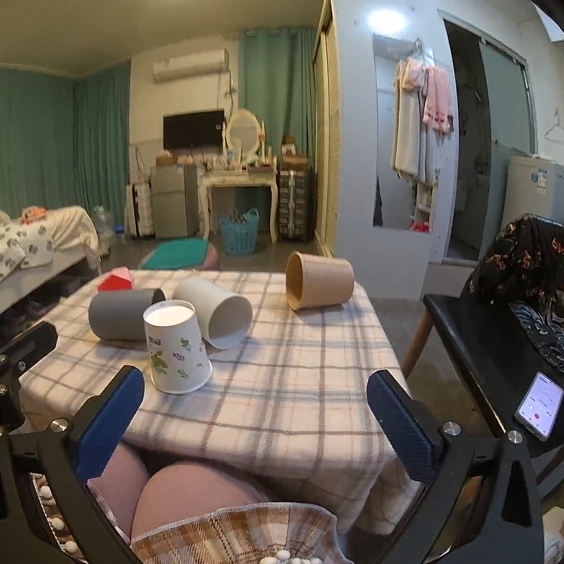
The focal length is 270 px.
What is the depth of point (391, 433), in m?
0.08
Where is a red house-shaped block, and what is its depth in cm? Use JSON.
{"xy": [121, 279], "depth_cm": 39.7}
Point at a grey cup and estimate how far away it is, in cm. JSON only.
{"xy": [116, 314], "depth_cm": 30.8}
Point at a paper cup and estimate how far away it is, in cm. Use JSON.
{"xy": [181, 367], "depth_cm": 25.0}
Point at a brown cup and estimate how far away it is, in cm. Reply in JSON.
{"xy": [316, 280], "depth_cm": 37.4}
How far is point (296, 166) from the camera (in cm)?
231.8
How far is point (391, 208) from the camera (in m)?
1.31
